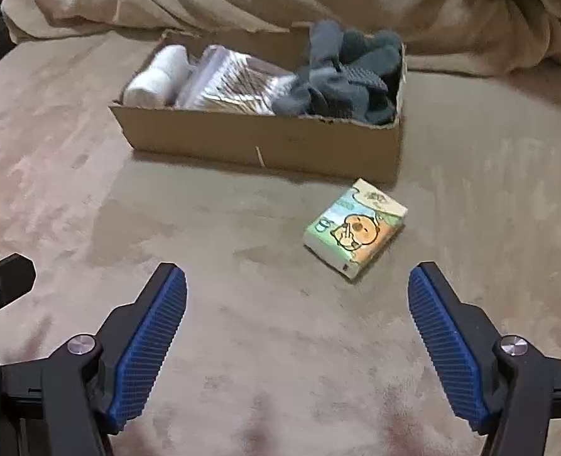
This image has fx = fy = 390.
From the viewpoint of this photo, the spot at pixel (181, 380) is 253 millimeters away.
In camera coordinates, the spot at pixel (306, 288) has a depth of 274 millimeters.
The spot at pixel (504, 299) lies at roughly 245 millimeters from the camera.
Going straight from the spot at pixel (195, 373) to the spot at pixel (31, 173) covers 299 millimeters.
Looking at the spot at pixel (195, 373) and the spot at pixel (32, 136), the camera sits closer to the spot at pixel (195, 373).
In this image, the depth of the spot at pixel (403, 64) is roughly 294 millimeters.
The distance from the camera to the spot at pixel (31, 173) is 375 millimeters.
